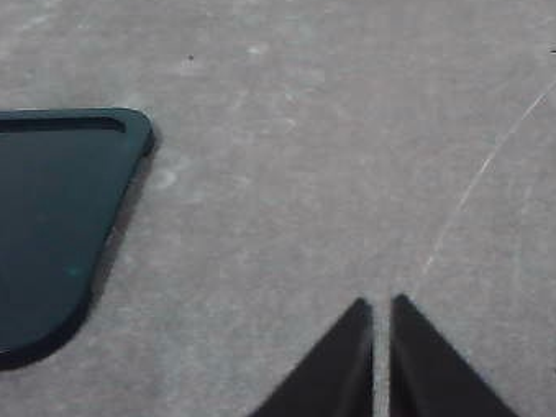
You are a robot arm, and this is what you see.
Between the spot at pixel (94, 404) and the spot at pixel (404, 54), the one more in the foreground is the spot at pixel (94, 404).
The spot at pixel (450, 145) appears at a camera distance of 36.5 cm.
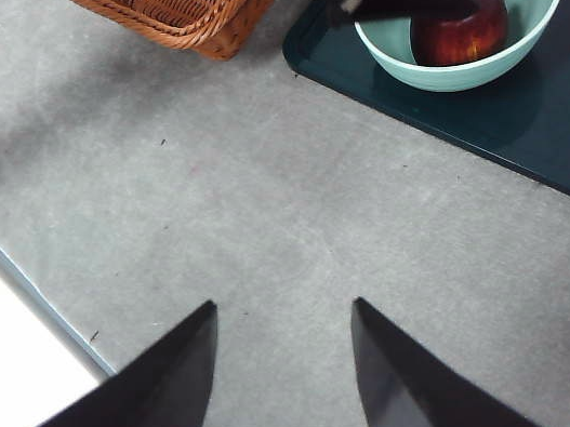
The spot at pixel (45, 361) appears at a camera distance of 36.2 cm.
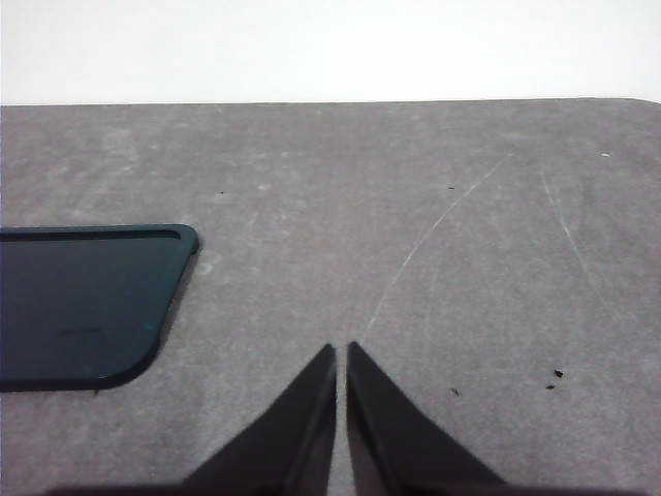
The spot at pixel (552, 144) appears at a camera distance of 56.0 cm.
